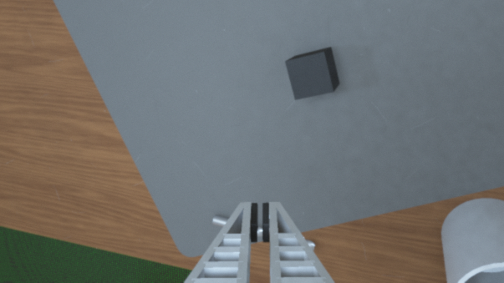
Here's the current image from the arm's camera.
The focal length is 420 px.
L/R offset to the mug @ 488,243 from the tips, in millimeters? 152 millimeters right
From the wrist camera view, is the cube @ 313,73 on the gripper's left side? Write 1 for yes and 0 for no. 0
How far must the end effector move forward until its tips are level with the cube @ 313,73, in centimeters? roughly 17.1 centimeters
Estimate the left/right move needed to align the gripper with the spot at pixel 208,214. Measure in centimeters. 5.5 centimeters left
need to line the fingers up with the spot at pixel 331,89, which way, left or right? right
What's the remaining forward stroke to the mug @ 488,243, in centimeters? roughly 9.0 centimeters
